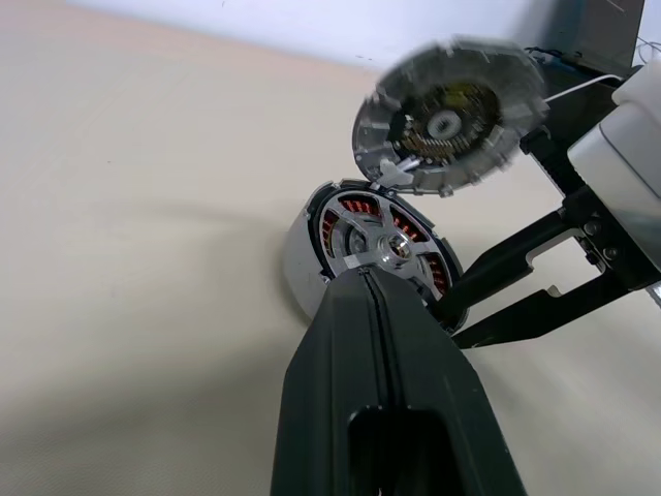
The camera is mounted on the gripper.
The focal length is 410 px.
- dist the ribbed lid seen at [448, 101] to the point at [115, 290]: 149 mm
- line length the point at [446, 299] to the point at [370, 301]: 109 mm
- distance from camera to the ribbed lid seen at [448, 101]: 152 mm
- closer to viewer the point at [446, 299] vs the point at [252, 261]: the point at [446, 299]
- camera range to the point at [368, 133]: 171 mm
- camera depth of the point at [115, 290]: 164 mm
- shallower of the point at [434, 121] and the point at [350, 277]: the point at [350, 277]
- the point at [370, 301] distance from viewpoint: 76 mm
